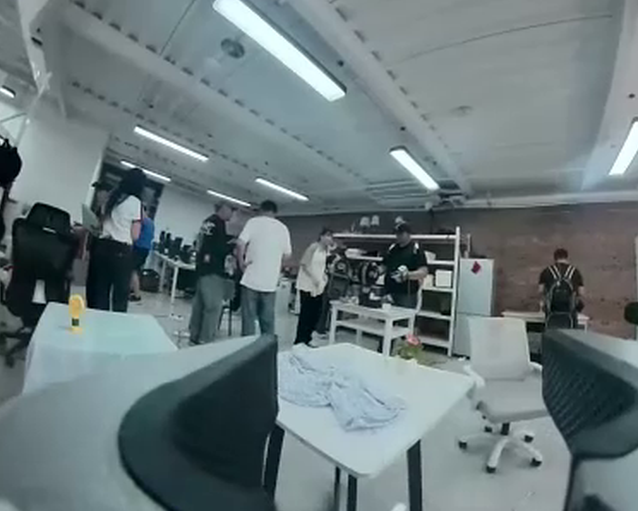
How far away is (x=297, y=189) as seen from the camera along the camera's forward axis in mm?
5798

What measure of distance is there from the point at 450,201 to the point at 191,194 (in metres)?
6.078

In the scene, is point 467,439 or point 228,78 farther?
point 228,78

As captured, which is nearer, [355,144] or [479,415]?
[479,415]

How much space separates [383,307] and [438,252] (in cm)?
221.1

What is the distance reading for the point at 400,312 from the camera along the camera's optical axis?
2.547 m

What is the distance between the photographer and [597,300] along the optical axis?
2376mm

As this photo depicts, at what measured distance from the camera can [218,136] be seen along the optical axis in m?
4.062

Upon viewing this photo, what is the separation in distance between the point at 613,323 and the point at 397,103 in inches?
169.19

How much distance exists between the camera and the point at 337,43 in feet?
5.059

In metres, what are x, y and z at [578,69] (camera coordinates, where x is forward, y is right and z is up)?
(0.994, 1.937, 1.447)

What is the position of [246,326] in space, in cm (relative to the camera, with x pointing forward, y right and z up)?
(283.4, -77.0, -73.8)

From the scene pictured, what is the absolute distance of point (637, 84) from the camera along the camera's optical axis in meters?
0.743

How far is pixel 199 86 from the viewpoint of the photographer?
8.709 ft

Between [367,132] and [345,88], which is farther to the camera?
[367,132]

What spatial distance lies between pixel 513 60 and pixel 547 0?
596mm

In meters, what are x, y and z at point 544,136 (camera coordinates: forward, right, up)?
(1.939, 2.455, 1.304)

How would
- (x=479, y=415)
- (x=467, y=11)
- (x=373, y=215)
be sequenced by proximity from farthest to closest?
(x=373, y=215) → (x=479, y=415) → (x=467, y=11)

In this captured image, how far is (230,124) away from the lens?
3586mm

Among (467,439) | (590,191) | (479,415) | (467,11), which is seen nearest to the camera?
(467,11)

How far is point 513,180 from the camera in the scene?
3227 millimetres

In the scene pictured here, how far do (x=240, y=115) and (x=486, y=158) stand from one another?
331.4 cm

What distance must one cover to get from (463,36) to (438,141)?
1.524m
